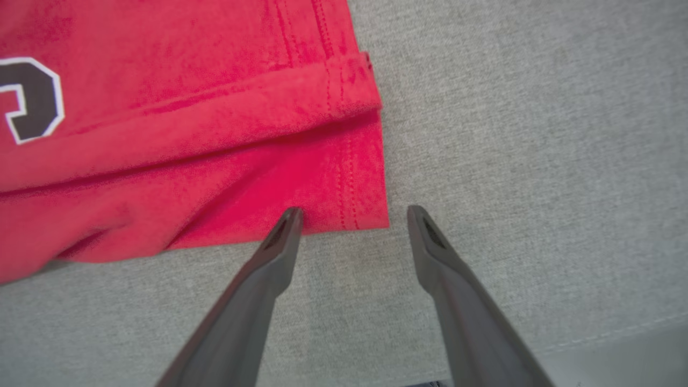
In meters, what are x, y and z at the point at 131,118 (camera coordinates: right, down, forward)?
(-0.099, -0.034, 0.120)

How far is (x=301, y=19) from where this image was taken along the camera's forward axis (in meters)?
0.12

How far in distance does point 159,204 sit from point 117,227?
27 mm

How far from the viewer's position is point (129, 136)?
11.1 centimetres

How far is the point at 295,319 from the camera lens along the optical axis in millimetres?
124

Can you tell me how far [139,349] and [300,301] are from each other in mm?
96

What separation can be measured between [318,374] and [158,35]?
18.1 centimetres

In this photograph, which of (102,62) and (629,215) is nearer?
(629,215)

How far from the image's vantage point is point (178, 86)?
0.12m

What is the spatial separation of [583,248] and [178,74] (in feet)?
0.65

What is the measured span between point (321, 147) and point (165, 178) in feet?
0.24

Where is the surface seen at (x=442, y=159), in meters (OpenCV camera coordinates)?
(0.042, -0.014, 0.112)

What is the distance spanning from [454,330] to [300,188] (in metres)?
0.08

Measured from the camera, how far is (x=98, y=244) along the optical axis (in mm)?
125

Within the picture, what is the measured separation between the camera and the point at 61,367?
0.478ft

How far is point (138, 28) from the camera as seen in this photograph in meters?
0.12

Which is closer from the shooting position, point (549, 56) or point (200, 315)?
point (549, 56)

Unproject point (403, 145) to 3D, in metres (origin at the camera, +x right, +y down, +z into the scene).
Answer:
(0.026, -0.020, 0.113)

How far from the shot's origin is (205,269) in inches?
4.97

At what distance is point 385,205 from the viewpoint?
4.43 inches
